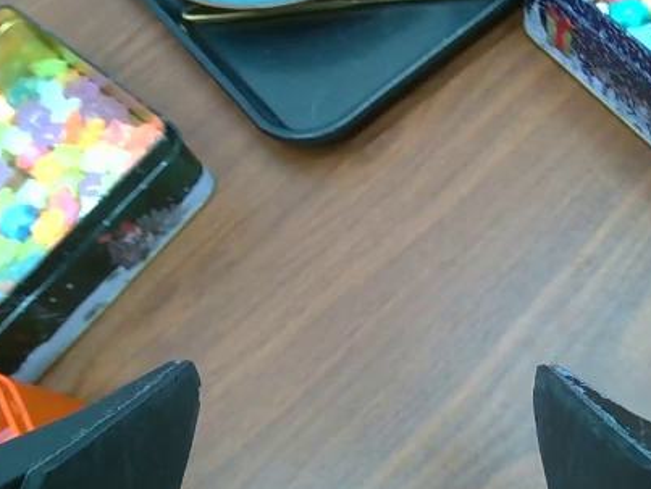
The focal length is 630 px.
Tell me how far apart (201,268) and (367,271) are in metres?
0.092

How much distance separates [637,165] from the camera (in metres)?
0.303

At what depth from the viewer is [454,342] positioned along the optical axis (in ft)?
0.956

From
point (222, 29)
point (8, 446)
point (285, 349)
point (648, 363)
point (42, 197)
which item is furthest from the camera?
point (222, 29)

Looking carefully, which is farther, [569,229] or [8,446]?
[569,229]

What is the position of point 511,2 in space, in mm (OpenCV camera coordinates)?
(105, -136, 350)

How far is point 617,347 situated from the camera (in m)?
0.269

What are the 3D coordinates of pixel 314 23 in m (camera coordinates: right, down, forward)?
(-0.006, -0.138, 0.403)

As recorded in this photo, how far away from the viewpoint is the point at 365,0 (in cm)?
39.4

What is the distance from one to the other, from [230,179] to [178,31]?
0.102 metres

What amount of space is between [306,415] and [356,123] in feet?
0.514

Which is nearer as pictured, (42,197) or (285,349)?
(285,349)

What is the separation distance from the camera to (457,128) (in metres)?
0.342

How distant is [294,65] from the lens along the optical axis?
0.392 meters

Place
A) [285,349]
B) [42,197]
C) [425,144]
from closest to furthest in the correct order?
[285,349]
[425,144]
[42,197]

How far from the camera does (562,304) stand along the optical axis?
28.4 centimetres

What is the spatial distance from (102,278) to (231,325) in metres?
0.073

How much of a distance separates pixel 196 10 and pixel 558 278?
0.286 m

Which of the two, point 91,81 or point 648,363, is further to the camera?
point 91,81

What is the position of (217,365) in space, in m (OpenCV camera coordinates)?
(-0.053, 0.061, 0.321)

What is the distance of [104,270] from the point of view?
0.339 meters

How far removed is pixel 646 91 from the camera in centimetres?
28.1

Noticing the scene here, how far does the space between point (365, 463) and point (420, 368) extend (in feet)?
0.164
